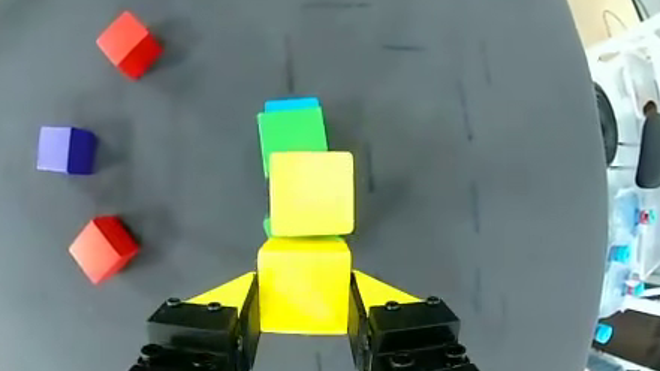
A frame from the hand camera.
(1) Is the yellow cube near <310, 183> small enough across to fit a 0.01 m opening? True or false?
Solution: False.
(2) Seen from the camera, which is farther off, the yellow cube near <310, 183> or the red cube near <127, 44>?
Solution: The red cube.
